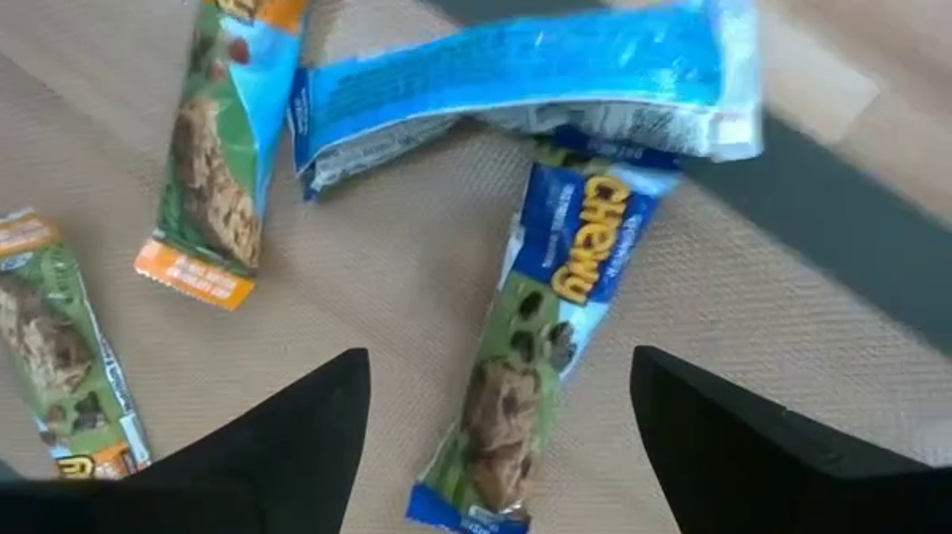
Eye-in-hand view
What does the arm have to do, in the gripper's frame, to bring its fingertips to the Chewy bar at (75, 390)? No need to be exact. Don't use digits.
Left: fourteen centimetres, down: four centimetres, forward: six centimetres
